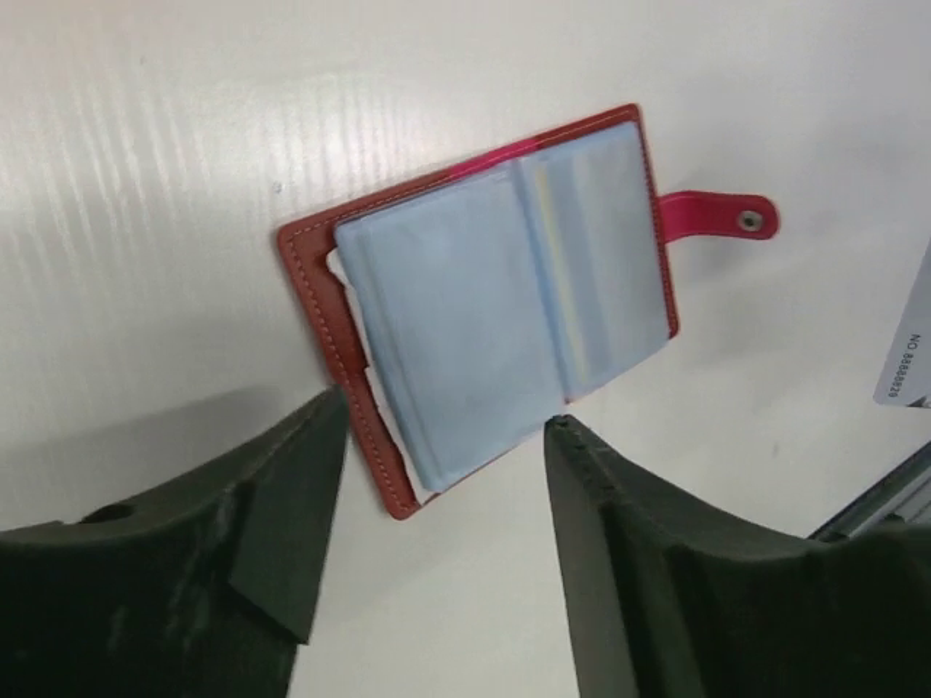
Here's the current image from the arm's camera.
**Along the approach direction, how far is the pale silver credit card past the fingertips, in cm?**
3.5 centimeters

**Along the approach direction, how far is the card holder at (x=486, y=199) past the fingertips, in cm?**
7.8 centimeters

**In image terms, is the card holder at (x=486, y=199) left of the end effector?**
No

**Gripper needs to go left or right to reach the pale silver credit card?**
Right

